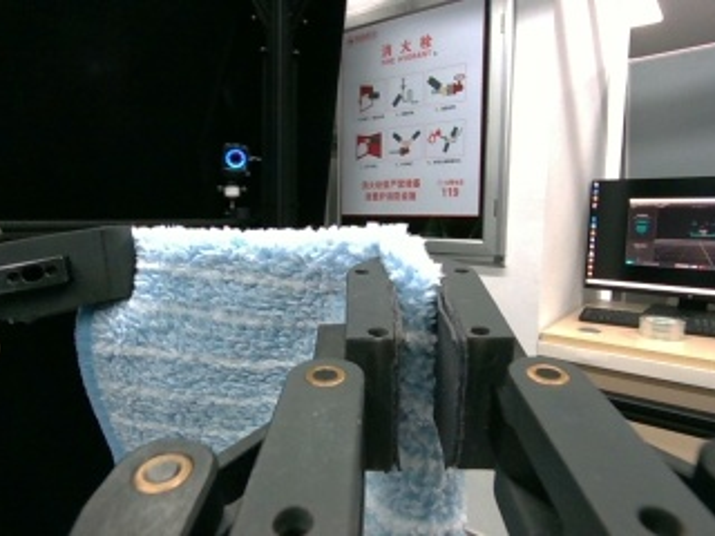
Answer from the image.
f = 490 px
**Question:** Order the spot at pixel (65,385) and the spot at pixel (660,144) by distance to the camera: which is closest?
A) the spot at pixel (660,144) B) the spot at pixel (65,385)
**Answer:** B) the spot at pixel (65,385)

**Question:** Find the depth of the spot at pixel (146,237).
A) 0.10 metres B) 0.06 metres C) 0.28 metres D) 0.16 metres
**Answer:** D) 0.16 metres

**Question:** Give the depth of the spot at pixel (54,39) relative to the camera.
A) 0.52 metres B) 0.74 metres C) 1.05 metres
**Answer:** C) 1.05 metres

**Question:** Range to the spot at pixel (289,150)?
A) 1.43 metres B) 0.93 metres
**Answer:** A) 1.43 metres

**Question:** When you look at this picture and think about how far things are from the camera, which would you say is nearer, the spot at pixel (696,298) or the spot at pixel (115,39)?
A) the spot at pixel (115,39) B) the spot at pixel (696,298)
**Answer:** A) the spot at pixel (115,39)

